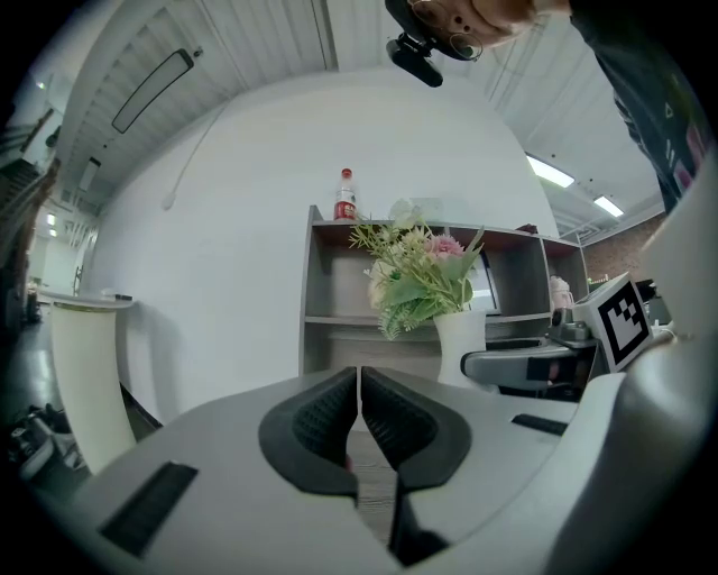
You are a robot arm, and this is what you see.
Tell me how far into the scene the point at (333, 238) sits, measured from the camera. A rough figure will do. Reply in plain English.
456 millimetres or so.
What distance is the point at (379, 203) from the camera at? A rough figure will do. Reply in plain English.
About 512 millimetres from the camera.
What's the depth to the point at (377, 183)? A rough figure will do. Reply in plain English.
Maybe 527 millimetres.
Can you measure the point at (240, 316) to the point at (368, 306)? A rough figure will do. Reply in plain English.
About 423 millimetres, straight-line.
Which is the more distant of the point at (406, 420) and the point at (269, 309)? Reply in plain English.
The farther one is the point at (269, 309).
